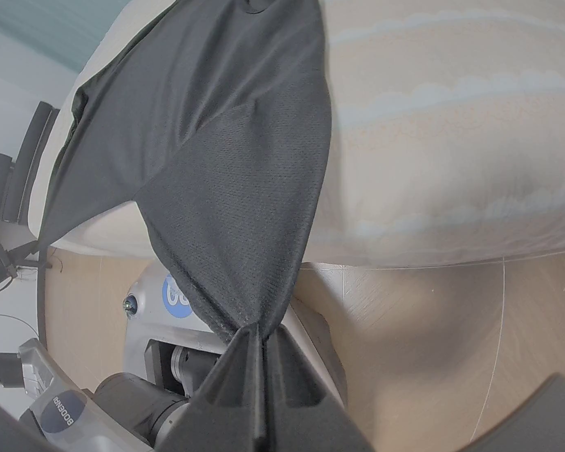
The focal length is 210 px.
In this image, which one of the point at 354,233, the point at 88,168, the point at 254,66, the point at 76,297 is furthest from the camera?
the point at 76,297

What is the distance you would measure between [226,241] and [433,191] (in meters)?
0.117

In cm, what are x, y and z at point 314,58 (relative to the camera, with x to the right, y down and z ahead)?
(2.5, -11.5, 12.2)

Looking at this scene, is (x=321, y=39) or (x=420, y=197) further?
(x=321, y=39)

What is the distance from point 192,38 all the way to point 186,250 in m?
0.253

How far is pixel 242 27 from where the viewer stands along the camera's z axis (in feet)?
0.518

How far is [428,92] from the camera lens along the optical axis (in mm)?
95

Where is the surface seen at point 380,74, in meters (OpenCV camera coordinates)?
(0.062, -0.090, 0.106)

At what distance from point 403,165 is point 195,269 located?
13.7 cm

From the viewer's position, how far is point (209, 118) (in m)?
0.144

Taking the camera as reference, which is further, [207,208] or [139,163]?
[139,163]

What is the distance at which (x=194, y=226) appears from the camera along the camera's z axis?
0.448 feet

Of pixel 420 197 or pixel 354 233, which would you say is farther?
pixel 354 233

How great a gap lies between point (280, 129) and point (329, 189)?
0.047 m

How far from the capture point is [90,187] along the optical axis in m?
0.218

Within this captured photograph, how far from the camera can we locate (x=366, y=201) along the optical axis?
107mm

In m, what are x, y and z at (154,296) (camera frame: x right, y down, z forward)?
(-0.247, 0.142, 0.357)

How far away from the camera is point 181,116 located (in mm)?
155

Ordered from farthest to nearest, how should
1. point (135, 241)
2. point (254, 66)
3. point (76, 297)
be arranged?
point (76, 297), point (135, 241), point (254, 66)

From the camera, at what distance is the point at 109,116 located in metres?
0.234

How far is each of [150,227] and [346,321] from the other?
47.4 centimetres

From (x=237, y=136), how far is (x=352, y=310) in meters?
0.476

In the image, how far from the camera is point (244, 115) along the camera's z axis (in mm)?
127
